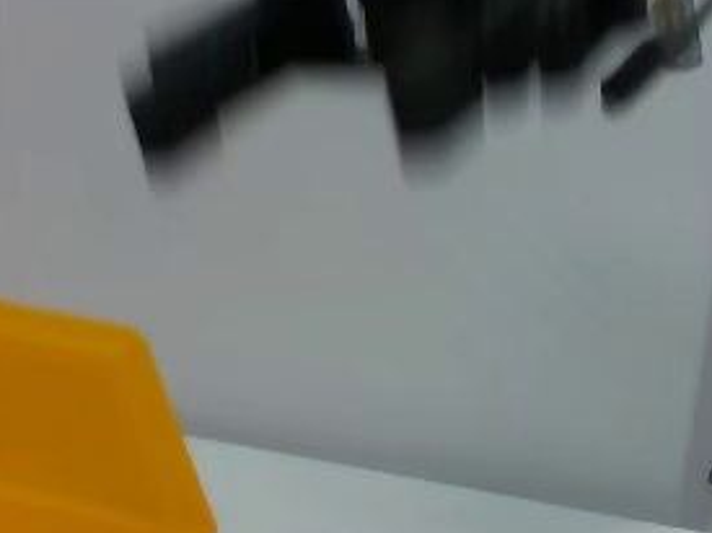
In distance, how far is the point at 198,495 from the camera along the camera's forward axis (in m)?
0.496

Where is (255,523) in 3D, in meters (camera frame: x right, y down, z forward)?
(-0.046, 0.117, 0.709)

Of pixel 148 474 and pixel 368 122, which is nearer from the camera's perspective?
pixel 148 474

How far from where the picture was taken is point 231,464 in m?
0.798

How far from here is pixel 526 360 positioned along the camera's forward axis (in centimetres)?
82.6

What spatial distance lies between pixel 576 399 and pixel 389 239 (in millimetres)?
128

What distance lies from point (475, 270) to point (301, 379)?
0.111 metres

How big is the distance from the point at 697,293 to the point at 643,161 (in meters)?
0.072

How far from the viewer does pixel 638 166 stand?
804 mm

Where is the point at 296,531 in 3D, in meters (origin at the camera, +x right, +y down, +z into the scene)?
(-0.027, 0.119, 0.703)

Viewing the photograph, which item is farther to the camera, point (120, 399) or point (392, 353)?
point (392, 353)

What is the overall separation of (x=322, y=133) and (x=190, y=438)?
17.7cm

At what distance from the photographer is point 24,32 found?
851 millimetres

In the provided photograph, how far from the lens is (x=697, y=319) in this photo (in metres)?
0.811

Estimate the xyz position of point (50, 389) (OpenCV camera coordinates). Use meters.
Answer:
(-0.100, 0.040, 0.509)

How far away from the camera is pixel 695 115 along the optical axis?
2.613ft

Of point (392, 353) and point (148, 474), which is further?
point (392, 353)

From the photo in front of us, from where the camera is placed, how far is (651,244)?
808mm

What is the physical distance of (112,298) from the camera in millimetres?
863

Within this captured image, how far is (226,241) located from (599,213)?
0.644 feet

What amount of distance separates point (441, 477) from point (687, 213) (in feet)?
0.613
